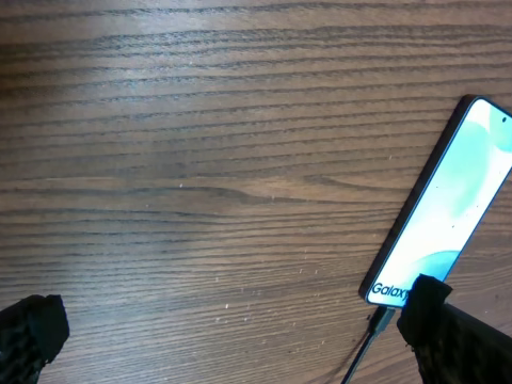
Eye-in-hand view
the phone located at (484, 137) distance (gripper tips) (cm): 23.3
